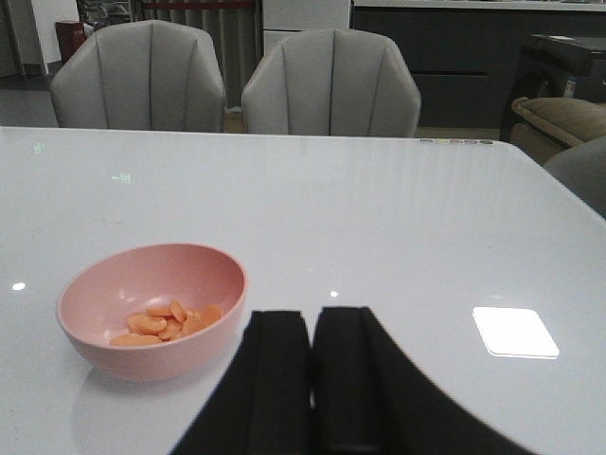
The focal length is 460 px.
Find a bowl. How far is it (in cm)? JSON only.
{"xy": [139, 279], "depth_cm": 39.7}
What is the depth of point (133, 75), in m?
1.35
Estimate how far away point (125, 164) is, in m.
0.75
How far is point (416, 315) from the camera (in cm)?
41.9
